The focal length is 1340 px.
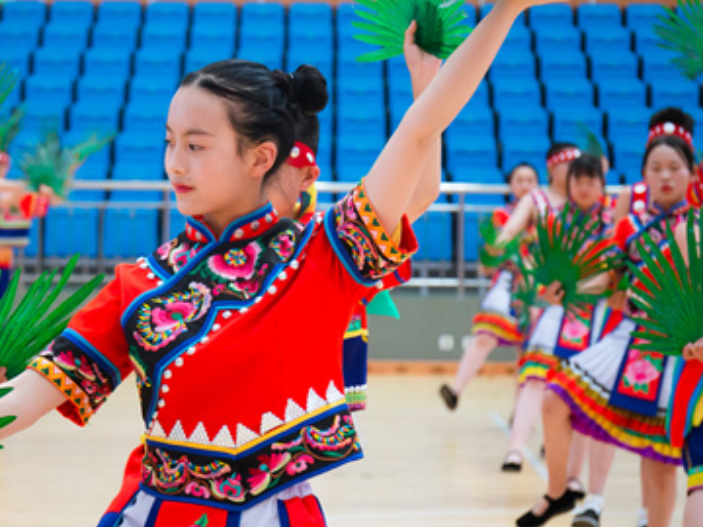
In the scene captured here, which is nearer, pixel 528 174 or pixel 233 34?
pixel 528 174

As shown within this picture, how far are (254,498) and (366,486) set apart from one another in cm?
489

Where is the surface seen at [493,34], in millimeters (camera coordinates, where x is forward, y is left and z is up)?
(1841, -193, 314)

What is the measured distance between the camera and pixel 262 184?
2040 millimetres

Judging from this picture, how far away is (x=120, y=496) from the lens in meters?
2.10

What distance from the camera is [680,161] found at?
4.85 metres

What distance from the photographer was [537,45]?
41.5ft

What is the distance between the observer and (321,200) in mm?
11169

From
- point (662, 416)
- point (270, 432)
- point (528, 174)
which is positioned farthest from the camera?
point (528, 174)

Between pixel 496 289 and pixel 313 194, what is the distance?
15.6 ft

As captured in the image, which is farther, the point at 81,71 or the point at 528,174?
the point at 81,71

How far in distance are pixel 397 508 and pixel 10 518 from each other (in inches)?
69.6

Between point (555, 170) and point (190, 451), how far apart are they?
17.5 ft

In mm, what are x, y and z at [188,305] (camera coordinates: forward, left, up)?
(1943, 238, -62)

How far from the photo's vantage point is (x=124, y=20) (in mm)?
12578

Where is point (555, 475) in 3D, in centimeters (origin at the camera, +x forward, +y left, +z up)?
(535, -79, -82)

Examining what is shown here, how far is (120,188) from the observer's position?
10.3m

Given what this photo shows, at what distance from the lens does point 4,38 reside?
12.1 metres

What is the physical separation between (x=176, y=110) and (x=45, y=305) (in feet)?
1.28

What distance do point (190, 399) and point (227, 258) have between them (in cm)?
21

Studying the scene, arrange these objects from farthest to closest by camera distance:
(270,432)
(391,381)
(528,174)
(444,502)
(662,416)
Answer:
(391,381), (528,174), (444,502), (662,416), (270,432)

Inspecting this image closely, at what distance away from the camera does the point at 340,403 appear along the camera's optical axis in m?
2.00

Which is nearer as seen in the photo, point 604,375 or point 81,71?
point 604,375
